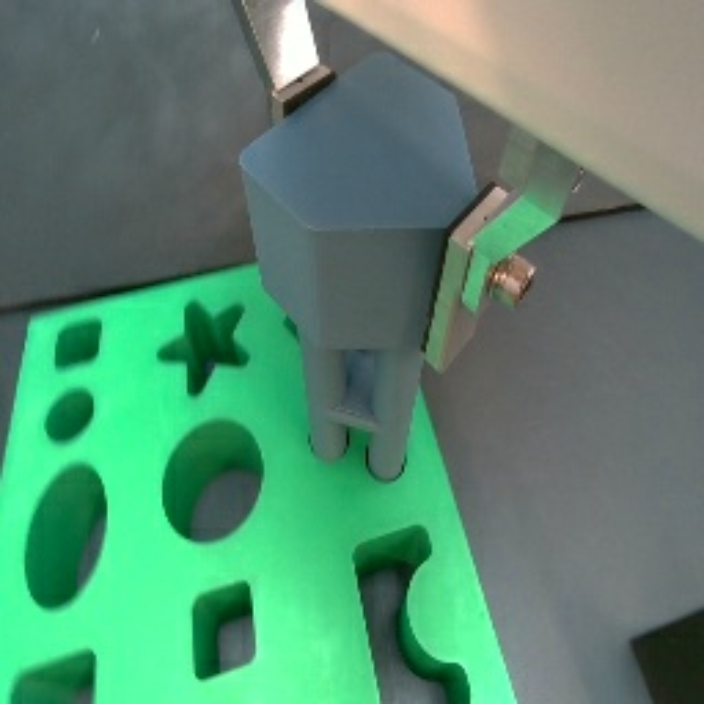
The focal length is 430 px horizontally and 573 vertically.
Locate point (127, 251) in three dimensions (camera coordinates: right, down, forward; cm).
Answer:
(-17.1, -6.2, 34.0)

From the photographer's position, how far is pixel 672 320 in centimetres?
33.8

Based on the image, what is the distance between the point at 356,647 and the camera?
0.192 meters

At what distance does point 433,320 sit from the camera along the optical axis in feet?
0.433

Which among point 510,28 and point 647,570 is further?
point 647,570

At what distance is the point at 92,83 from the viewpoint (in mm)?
316

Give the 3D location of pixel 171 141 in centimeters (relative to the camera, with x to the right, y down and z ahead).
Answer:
(-13.2, -12.4, 33.0)

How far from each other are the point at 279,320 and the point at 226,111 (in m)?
0.145

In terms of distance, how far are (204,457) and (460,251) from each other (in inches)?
7.86

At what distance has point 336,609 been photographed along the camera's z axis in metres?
0.199

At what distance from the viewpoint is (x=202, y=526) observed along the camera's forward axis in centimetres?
26.2

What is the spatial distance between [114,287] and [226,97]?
14.4 centimetres

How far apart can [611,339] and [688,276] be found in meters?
0.098

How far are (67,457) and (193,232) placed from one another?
16.4 centimetres

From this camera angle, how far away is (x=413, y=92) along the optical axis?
13.9 centimetres

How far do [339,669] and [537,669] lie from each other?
0.386 feet

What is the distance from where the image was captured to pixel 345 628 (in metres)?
0.195

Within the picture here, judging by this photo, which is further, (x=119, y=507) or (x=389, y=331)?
(x=119, y=507)

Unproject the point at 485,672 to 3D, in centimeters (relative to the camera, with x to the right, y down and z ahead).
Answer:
(6.2, 10.5, 18.7)

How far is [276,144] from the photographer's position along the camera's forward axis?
129 millimetres

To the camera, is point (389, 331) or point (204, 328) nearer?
point (389, 331)

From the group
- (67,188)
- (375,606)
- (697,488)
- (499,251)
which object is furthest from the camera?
(67,188)

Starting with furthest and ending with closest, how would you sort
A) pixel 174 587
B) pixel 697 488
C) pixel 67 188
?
pixel 67 188, pixel 697 488, pixel 174 587
